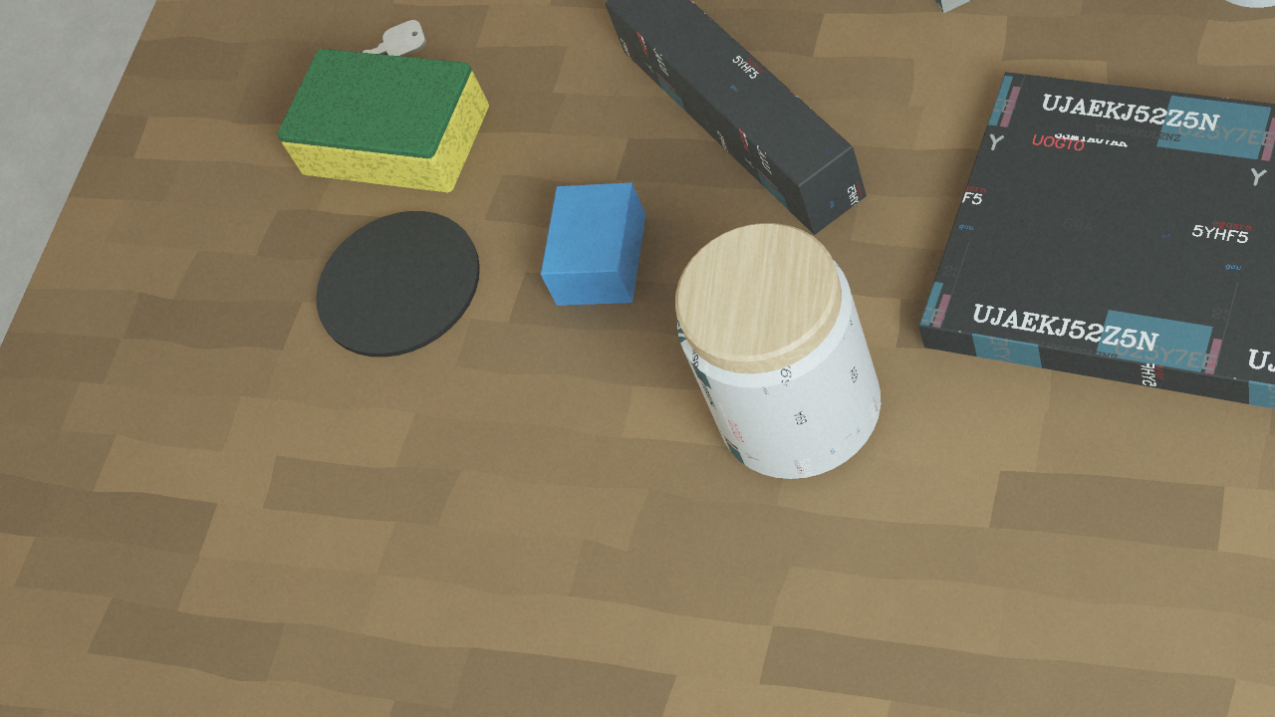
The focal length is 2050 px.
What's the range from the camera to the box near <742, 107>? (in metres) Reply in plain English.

It's about 1.125 m away.

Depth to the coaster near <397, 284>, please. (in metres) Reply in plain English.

About 1.177 m.

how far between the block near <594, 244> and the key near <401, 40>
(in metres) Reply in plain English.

Looks like 0.245 m.

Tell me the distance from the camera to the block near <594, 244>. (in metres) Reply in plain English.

Approximately 1.119 m.

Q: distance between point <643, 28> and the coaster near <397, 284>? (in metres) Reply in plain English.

Roughly 0.203 m.

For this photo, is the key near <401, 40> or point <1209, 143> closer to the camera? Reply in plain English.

That would be point <1209, 143>.

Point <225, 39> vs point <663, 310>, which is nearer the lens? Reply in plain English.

Point <663, 310> is nearer the lens.

